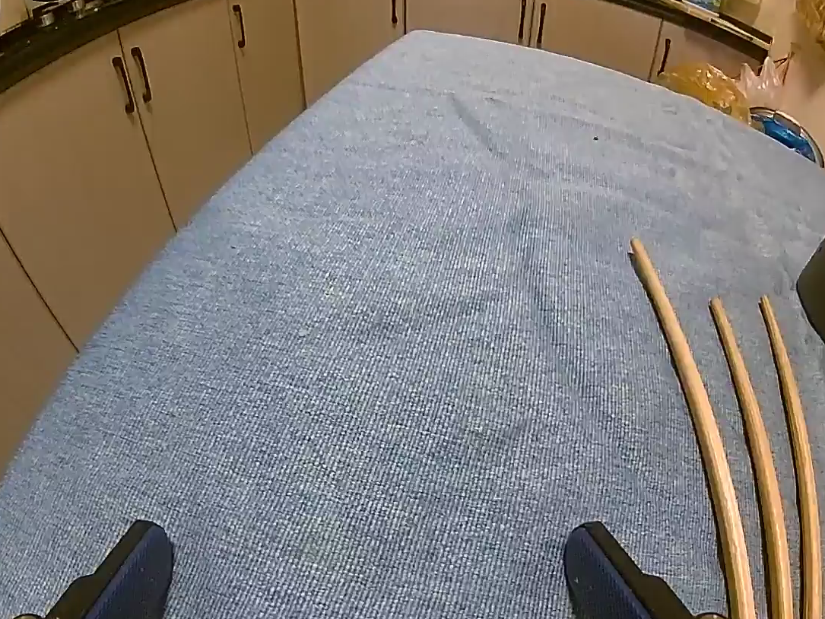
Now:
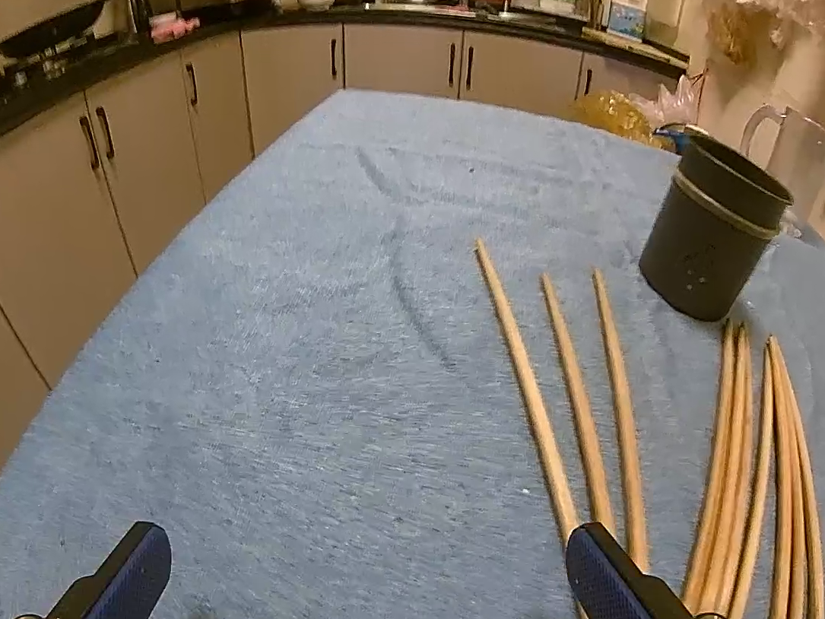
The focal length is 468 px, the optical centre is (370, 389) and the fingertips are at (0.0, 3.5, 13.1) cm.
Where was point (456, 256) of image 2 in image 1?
[609, 261]
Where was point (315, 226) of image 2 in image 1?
[410, 197]
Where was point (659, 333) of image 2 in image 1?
out of view
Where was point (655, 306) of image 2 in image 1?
[821, 356]
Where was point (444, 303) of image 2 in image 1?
[608, 341]
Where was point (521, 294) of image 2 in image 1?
[695, 330]
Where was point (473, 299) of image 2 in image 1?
[643, 336]
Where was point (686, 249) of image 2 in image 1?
out of view
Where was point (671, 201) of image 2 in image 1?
out of view
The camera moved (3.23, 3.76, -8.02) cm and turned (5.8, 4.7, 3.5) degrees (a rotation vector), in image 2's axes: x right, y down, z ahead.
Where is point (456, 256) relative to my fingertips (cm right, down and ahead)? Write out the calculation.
Same point in image 1: (609, 261)
Lens distortion: too large to triangulate
Estimated depth ≈ 26.6 cm
Right of the camera ≈ 5.1 cm
Down from the camera ≈ -7.9 cm
Offset = (right, down, depth) - fingertips = (5.1, -7.9, 26.6) - (0.0, 3.5, 13.1) = (5.1, -11.4, 13.5) cm
Between the fingers? no
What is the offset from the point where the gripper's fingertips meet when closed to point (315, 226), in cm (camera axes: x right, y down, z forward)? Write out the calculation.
Same point in image 1: (410, 197)
Lens distortion: too large to triangulate
Estimated depth ≈ 28.4 cm
Right of the camera ≈ -3.5 cm
Down from the camera ≈ -10.4 cm
Offset = (right, down, depth) - fingertips = (-3.5, -10.4, 28.4) - (0.0, 3.5, 13.1) = (-3.5, -13.9, 15.3) cm
Between the fingers? no
